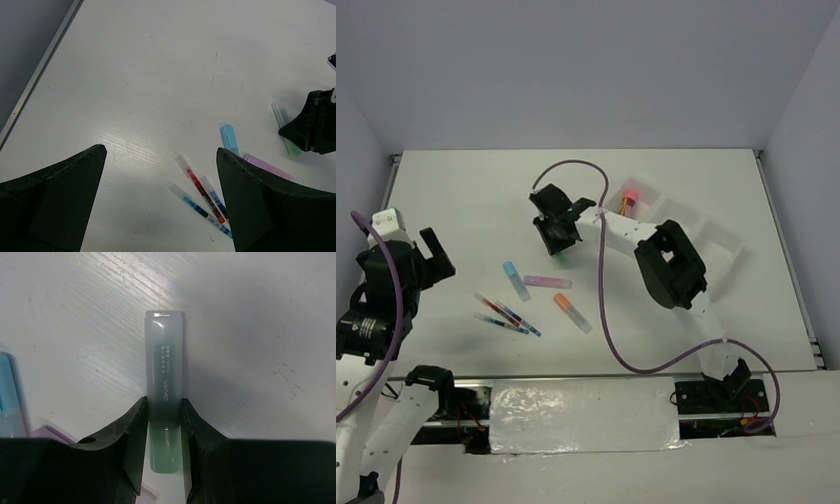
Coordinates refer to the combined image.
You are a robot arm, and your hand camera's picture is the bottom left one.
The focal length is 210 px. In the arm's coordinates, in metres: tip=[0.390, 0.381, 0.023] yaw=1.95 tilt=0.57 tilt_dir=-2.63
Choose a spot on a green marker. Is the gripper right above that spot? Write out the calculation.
Green marker: pixel (164, 383)
Where the gripper would land: (164, 403)
Offset right in the picture ≈ 0.000 m
Offset up in the picture ≈ 0.017 m
Picture right, in the arm's axes = (cos(yaw), sin(yaw)) = (cos(1.95), sin(1.95)) = (-0.370, 0.929)
Picture up, in the arm's axes = (-sin(yaw), cos(yaw)) = (-0.929, -0.370)
Move = offset right * picture right + offset up * picture up = 0.000 * (-0.370, 0.929) + 0.017 * (-0.929, -0.370) = (-0.016, -0.006) m
Target = tip + move = (0.390, 0.381) + (-0.016, -0.006) = (0.374, 0.375) m
Distance to move = sqrt((-0.016)^2 + (-0.006)^2) = 0.017 m
Lined up (within 0.02 m)? 0.017 < 0.02, so yes
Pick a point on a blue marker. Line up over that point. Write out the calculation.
Blue marker: pixel (8, 394)
Where the gripper would land: (164, 403)
Offset right in the picture ≈ -0.116 m
Offset up in the picture ≈ 0.004 m
Picture right, in the arm's axes = (cos(yaw), sin(yaw)) = (cos(1.95), sin(1.95)) = (-0.370, 0.929)
Picture up, in the arm's axes = (-sin(yaw), cos(yaw)) = (-0.929, -0.370)
Move = offset right * picture right + offset up * picture up = -0.116 * (-0.370, 0.929) + 0.004 * (-0.929, -0.370) = (0.039, -0.109) m
Target = tip + move = (0.390, 0.381) + (0.039, -0.109) = (0.429, 0.272) m
Distance to move = sqrt(0.039^2 + (-0.109)^2) = 0.116 m
Already lined up (within 0.02 m)? 0.116 >= 0.02, so no
